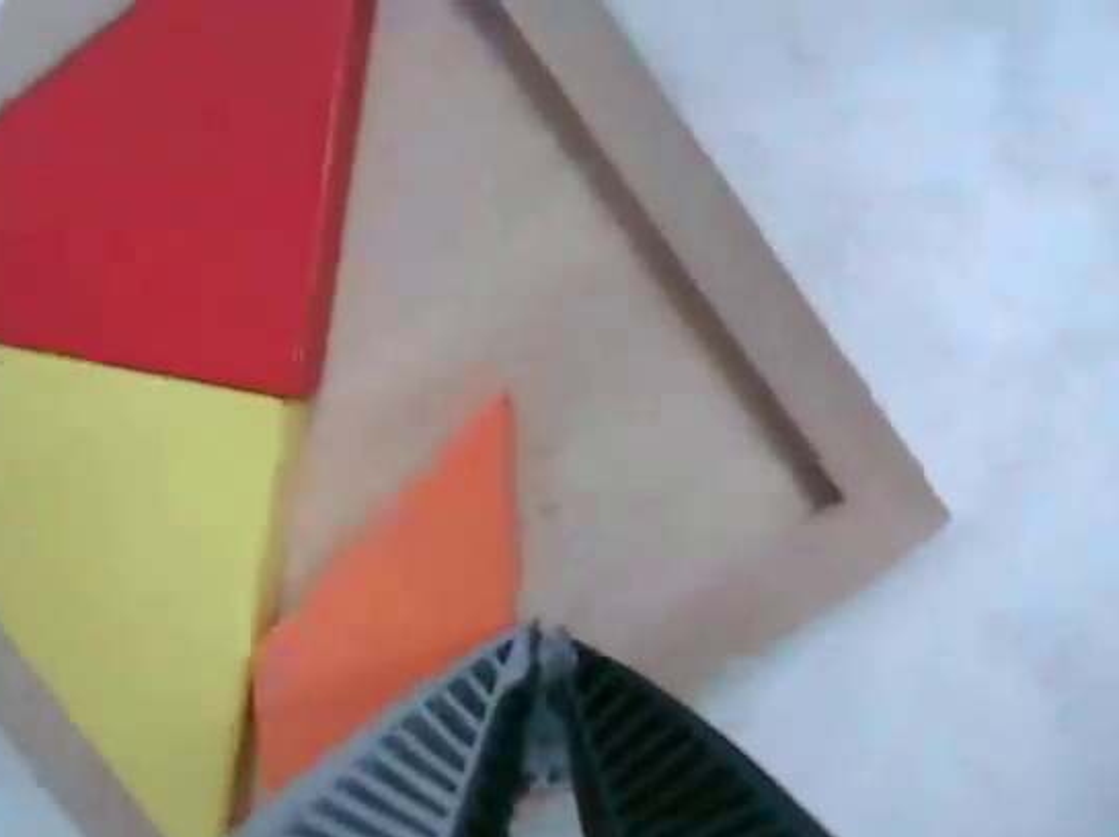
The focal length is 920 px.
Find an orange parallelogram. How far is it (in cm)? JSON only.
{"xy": [401, 604], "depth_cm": 12.3}
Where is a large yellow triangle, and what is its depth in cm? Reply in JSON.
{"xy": [105, 556], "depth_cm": 11.8}
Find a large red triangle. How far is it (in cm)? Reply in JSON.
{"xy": [167, 185], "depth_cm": 11.2}
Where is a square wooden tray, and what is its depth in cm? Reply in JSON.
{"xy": [729, 247], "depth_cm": 11.5}
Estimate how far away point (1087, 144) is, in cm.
11.8
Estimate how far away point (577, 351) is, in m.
0.121
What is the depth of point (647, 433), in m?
0.122
